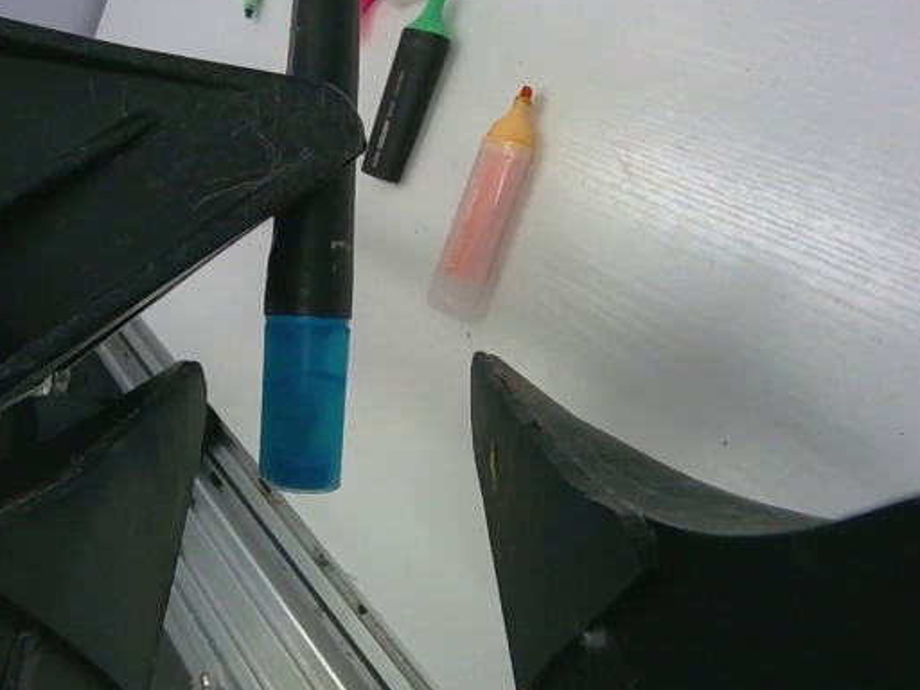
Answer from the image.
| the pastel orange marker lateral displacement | Right by 7 centimeters. |
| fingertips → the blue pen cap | 2 centimeters. |
